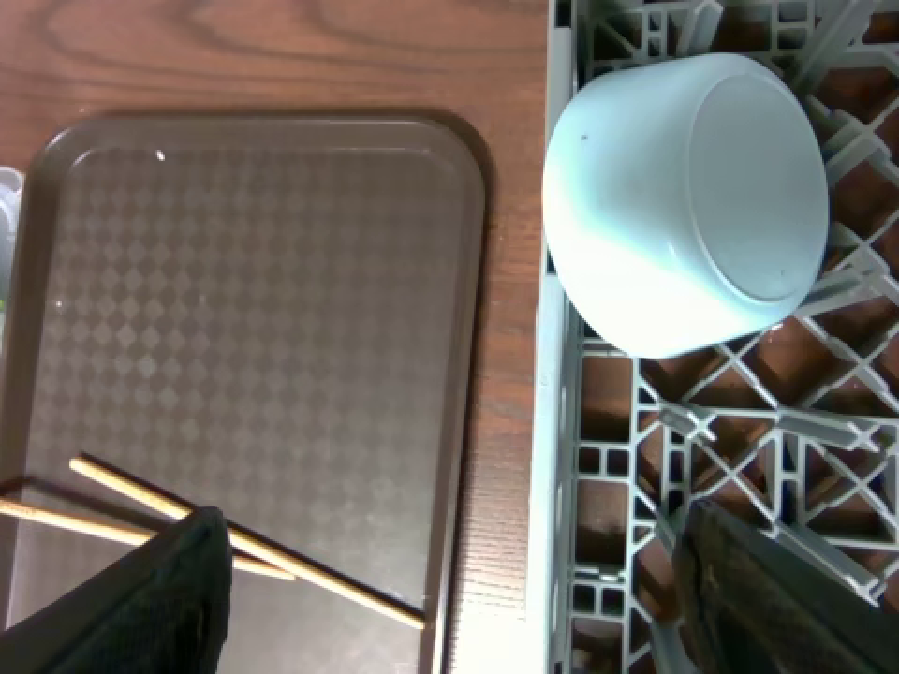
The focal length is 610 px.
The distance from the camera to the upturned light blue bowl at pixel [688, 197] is 0.197 m.
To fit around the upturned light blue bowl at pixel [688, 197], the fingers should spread 0.110 m.
